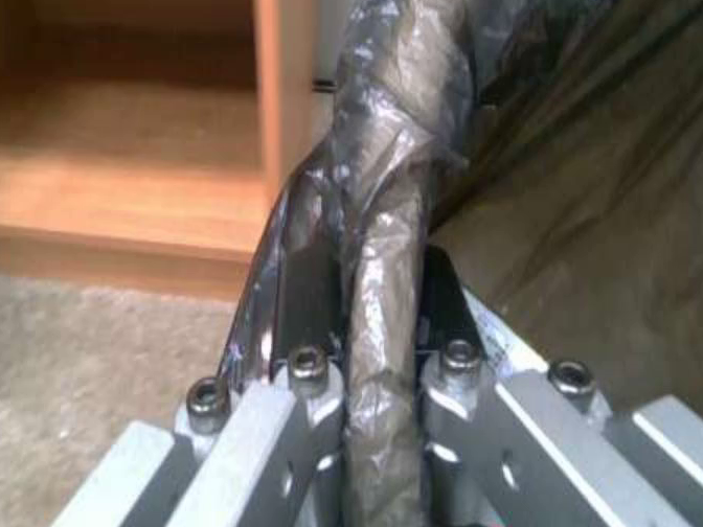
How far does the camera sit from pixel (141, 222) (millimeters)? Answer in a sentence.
Pixel (141, 222) is at a depth of 481 millimeters.

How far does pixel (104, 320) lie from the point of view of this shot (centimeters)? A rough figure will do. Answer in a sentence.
The camera is separated from pixel (104, 320) by 51 centimeters.

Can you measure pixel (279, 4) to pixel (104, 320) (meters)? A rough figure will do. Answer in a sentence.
Pixel (279, 4) and pixel (104, 320) are 0.31 meters apart.

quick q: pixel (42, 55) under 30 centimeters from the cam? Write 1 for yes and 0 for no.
0

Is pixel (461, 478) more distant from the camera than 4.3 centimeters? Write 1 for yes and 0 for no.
1

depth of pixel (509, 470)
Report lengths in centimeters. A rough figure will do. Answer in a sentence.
Relative to the camera, pixel (509, 470) sits at a depth of 9 centimeters.

